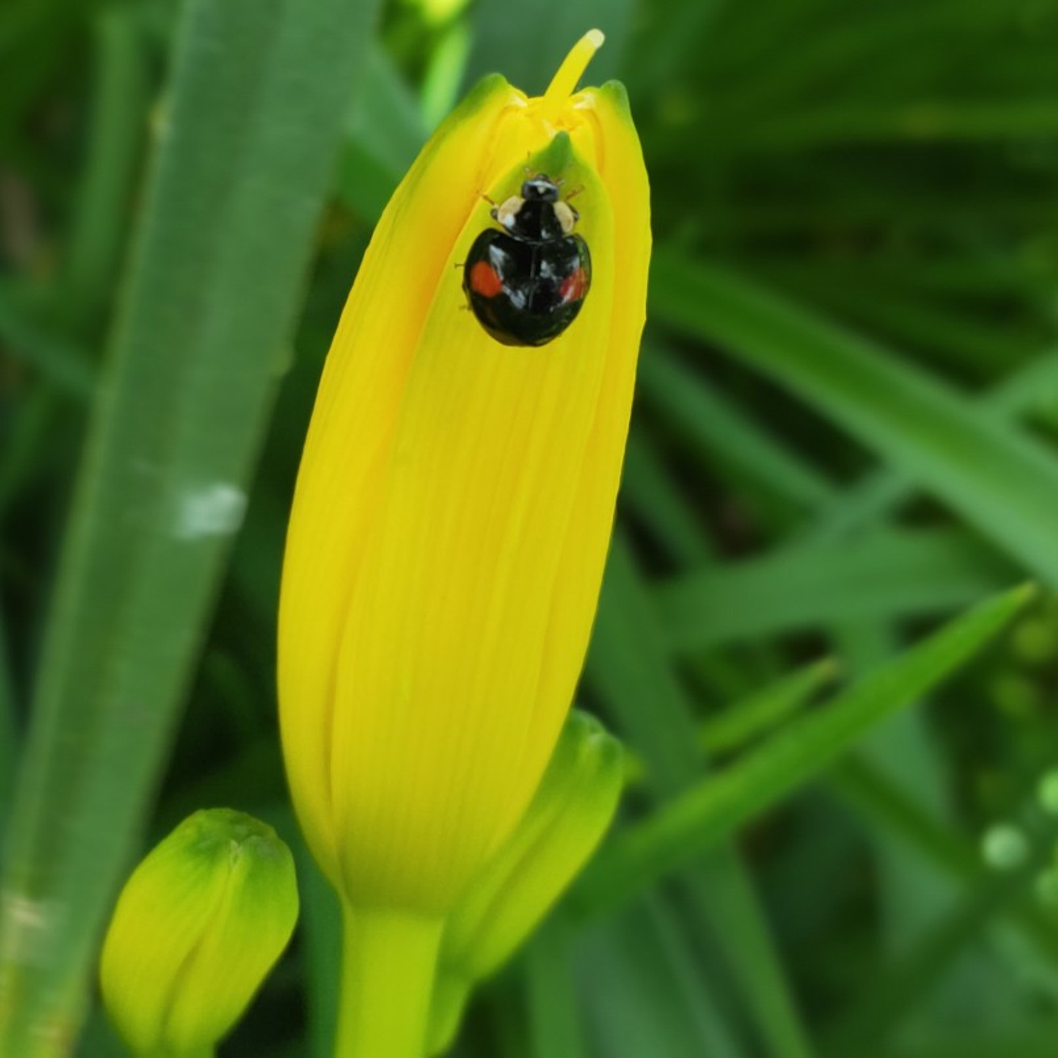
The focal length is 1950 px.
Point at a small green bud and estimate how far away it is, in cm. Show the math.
Location: (528, 868)
Edge pixels: (431, 1052), (609, 734)
Size in pixels = sqrt((609 - 431)^2 + (1052 - 734)^2) = 364 px
Physical size: about 1.7 cm
Depth = focal length * physical size / size in pixels = 1950 * 1.7 / 364 = 9.1 cm
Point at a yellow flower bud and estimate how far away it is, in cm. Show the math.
Location: (457, 504)
Edge pixels: (378, 905), (595, 32)
Size in pixels = sqrt((595 - 378)^2 + (905 - 32)^2) = 900 px
Physical size: about 3.5 cm
Depth = focal length * physical size / size in pixels = 1950 * 3.5 / 900 = 7.6 cm
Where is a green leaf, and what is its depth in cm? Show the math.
Location: (782, 760)
Edge pixels: (582, 898), (1031, 591)
Size in pixels = sqrt((1031 - 582)^2 + (898 - 591)^2) = 544 px
Physical size: about 3.2 cm
Depth = focal length * physical size / size in pixels = 1950 * 3.2 / 544 = 11.5 cm
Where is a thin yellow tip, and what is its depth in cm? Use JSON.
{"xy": [574, 67], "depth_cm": 7.5}
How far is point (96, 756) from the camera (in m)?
0.07
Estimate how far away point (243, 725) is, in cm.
10.5
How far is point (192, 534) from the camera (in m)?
0.07
